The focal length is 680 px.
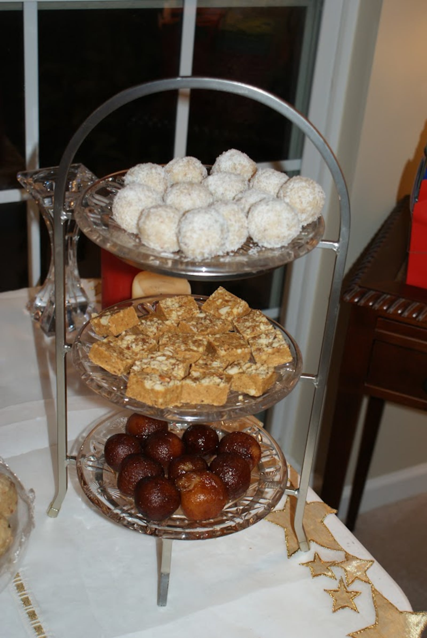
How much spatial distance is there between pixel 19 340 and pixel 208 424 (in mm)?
550

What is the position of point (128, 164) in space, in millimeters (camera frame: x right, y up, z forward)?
(-230, 418, 1840)

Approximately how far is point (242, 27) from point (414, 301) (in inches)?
34.3

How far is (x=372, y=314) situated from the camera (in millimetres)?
1463

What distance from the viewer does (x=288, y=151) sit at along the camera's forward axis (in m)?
2.03

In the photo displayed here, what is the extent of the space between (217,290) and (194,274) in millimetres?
339

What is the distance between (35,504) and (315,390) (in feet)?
1.48

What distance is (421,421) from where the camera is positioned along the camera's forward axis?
2.19 metres

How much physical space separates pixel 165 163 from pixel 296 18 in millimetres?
550

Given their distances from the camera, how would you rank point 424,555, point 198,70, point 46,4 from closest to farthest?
1. point 46,4
2. point 198,70
3. point 424,555

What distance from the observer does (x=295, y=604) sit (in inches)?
35.2

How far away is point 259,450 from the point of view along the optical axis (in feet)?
3.14

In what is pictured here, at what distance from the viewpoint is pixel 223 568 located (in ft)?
3.08

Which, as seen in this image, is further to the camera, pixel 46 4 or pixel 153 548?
pixel 46 4

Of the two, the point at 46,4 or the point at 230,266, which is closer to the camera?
the point at 230,266

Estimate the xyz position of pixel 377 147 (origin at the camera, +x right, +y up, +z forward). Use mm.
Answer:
(428, 448, 1774)

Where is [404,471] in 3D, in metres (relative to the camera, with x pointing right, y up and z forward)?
(0.65, -0.52, 2.32)

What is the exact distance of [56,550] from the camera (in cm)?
94

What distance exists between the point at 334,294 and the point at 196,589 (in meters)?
0.43

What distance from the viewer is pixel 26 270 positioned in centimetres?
187

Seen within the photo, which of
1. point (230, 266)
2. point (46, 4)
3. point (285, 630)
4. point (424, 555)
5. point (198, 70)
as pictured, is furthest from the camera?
point (424, 555)

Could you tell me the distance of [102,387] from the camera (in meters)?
0.86

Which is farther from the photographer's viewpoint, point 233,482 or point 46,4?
point 46,4
